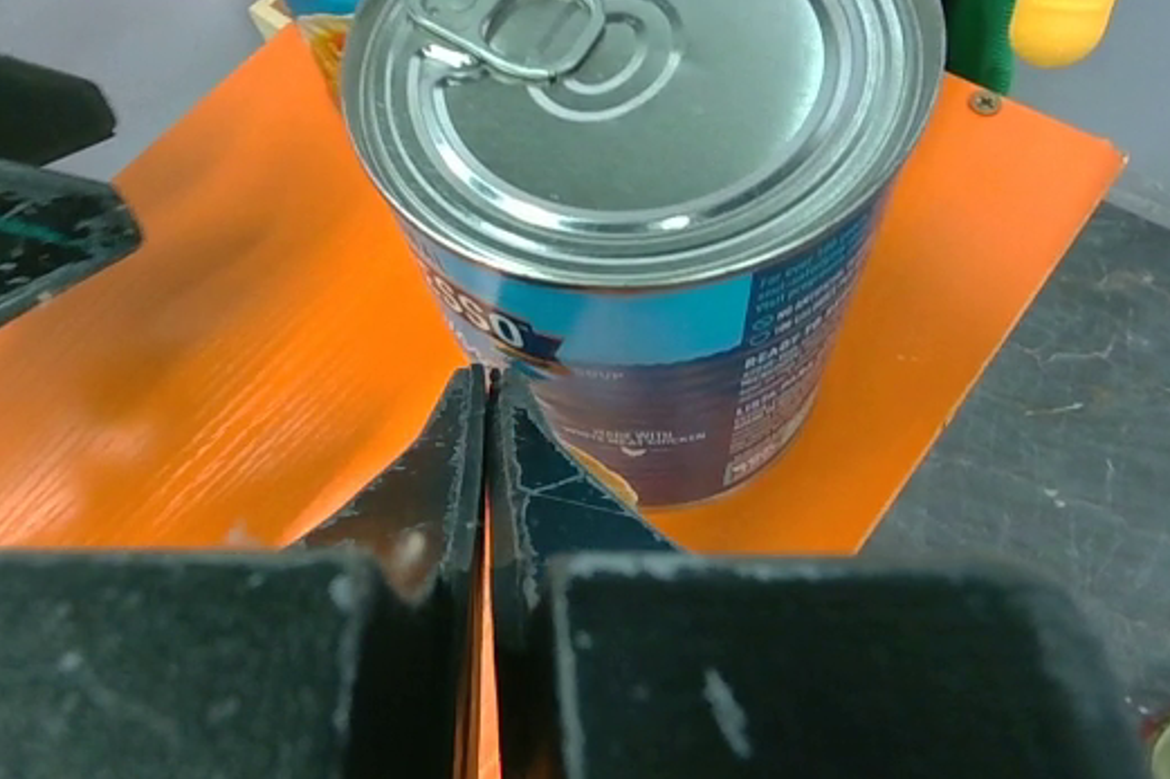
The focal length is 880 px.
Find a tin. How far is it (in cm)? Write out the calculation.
Location: (641, 79)
Opposite edges: (353, 35), (869, 243)
Span in the image = √((869 − 353)² + (243 − 35)²) = 556 px
Real span ≈ 8.1 cm
Distance from the camera = focal length × real span / span in the image = 880 × 8.1 / 556 = 12.8 cm
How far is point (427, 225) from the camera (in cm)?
11.7
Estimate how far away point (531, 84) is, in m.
0.125
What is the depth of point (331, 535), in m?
0.081
